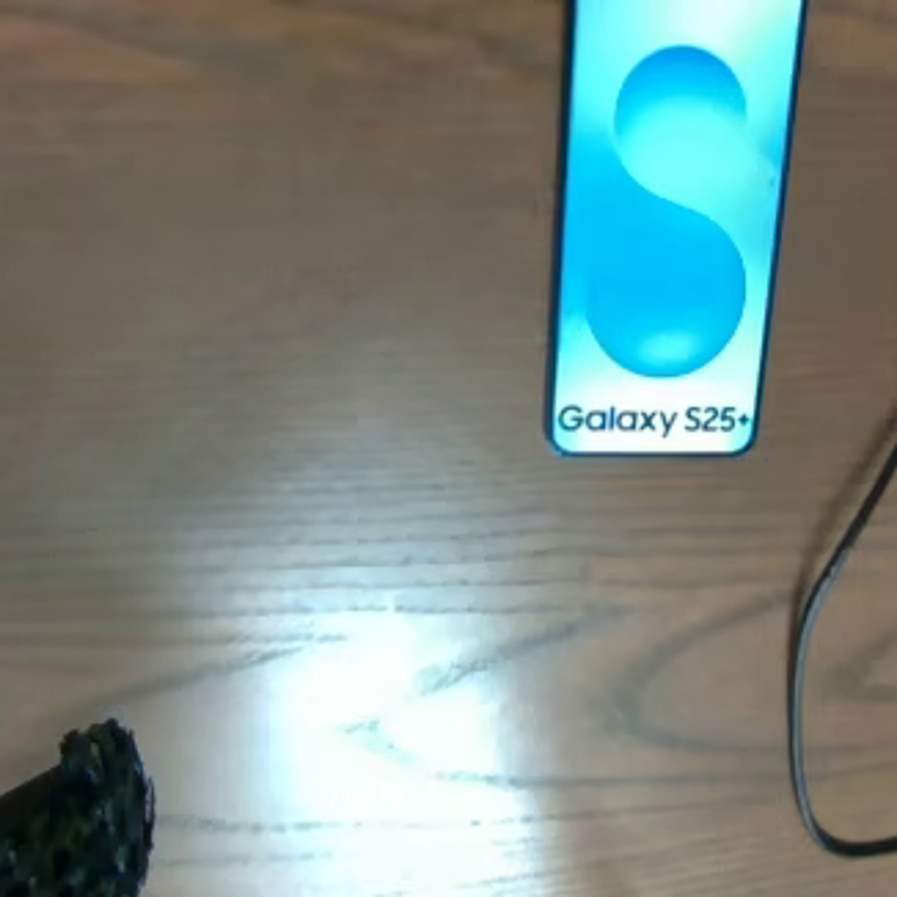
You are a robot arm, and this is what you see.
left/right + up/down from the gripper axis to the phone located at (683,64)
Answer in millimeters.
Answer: It's 45 mm right and 71 mm up in the gripper's frame.
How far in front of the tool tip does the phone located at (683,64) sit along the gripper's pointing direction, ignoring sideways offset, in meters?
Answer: 0.235 m ahead.
